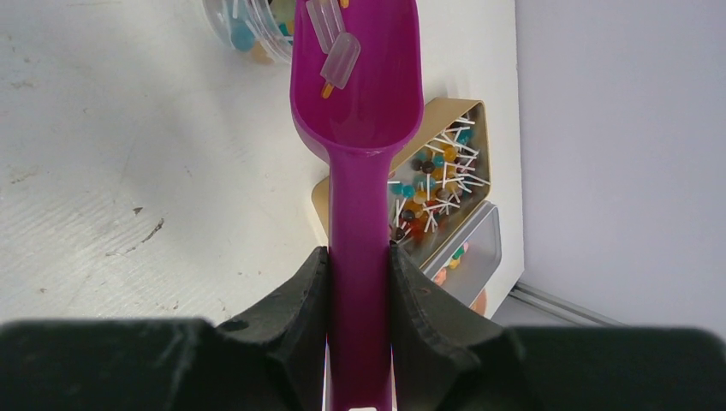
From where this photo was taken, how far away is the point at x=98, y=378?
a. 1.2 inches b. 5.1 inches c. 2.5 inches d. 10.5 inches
a
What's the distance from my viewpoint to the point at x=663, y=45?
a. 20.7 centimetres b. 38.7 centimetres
b
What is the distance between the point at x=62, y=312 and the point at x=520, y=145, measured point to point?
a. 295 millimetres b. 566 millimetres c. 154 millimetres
b
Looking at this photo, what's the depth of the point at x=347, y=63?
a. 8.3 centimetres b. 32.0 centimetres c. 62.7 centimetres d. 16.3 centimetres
d
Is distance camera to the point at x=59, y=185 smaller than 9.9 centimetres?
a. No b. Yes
a
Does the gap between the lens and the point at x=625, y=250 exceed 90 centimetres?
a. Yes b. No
b
